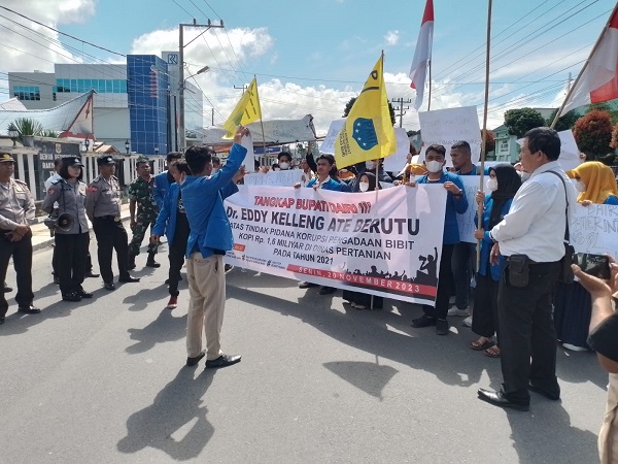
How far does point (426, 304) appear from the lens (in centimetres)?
446

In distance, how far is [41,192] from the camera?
1411 centimetres

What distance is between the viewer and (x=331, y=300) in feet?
18.8

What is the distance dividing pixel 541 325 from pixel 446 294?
1.36m

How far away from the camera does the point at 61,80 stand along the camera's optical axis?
6781 centimetres

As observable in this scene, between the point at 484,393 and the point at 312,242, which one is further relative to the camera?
the point at 312,242

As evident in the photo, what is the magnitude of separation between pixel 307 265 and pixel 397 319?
4.30 ft

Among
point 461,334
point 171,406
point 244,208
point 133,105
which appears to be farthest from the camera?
point 133,105

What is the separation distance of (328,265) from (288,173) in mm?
2463

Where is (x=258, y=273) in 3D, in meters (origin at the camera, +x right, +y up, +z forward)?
(-0.85, -0.69, 7.13)

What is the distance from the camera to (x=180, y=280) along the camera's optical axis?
21.7 ft

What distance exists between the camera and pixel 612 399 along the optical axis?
5.53 feet

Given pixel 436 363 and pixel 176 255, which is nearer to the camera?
pixel 436 363

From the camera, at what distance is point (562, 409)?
3.11m

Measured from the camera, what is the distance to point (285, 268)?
19.0 feet

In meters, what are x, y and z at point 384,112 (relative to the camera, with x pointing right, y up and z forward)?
(0.78, 1.23, 4.43)

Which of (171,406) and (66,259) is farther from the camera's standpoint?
(66,259)

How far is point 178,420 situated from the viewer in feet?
9.66

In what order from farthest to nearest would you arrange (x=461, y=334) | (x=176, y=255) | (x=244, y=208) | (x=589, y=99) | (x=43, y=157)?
(x=43, y=157)
(x=244, y=208)
(x=176, y=255)
(x=461, y=334)
(x=589, y=99)

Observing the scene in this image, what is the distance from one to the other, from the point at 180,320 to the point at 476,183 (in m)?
3.67

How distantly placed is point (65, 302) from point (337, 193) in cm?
383

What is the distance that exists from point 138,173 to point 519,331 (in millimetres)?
6637

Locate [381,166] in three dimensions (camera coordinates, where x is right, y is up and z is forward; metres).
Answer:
(1.37, 1.24, 8.12)
